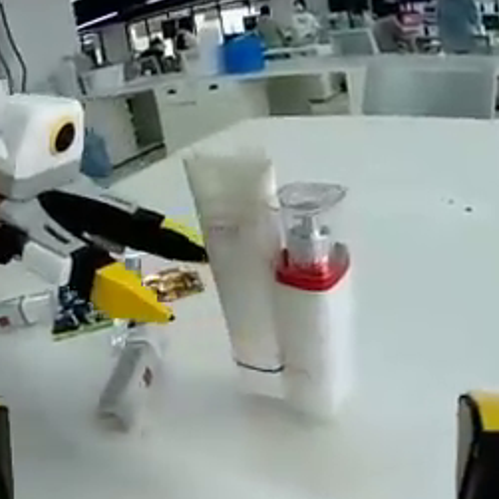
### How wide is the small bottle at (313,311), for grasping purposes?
Approximately 4.5 centimeters.

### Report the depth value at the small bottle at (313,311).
Roughly 22.8 centimeters from the viewpoint.

